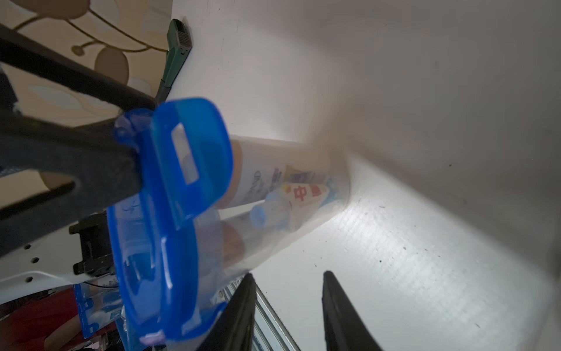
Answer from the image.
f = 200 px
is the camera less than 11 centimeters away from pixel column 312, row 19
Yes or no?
No.
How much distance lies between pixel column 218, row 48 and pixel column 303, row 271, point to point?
I get 29.2 centimeters.
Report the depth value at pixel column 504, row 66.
Estimated at 10.5 centimeters.
